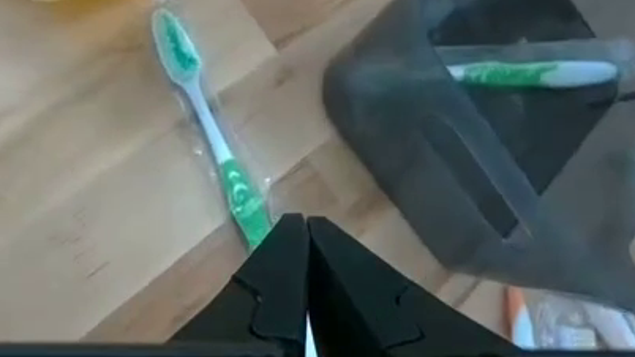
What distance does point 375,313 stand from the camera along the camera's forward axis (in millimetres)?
66

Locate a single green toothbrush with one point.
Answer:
(209, 125)

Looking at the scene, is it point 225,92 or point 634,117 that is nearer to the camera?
point 225,92

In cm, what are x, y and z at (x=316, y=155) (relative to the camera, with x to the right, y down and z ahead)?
(-0.1, -1.0, 23.0)

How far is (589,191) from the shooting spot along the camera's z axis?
10.60 inches

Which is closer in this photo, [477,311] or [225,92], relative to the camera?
[225,92]

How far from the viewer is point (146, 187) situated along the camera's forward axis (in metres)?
0.194

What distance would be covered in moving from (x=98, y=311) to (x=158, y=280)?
2.4cm

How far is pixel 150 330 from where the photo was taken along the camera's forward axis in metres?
0.189

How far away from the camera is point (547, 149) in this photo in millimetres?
289

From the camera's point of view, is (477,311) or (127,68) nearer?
(127,68)

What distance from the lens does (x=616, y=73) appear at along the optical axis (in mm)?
310

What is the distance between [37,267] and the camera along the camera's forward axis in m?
0.173

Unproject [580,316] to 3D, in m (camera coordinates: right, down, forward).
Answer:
(0.134, 0.071, 0.284)

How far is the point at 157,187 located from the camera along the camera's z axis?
0.644 feet

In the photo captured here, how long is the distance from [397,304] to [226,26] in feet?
0.580

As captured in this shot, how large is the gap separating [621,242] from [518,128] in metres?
0.077

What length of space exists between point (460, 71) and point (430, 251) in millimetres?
88
